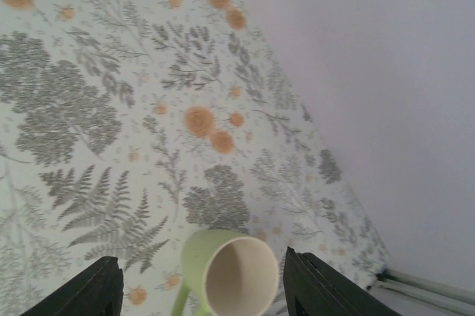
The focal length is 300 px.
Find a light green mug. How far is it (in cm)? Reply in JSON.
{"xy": [227, 259], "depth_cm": 36.0}
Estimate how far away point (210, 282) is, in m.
0.34
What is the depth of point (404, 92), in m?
0.32
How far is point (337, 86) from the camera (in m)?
0.38
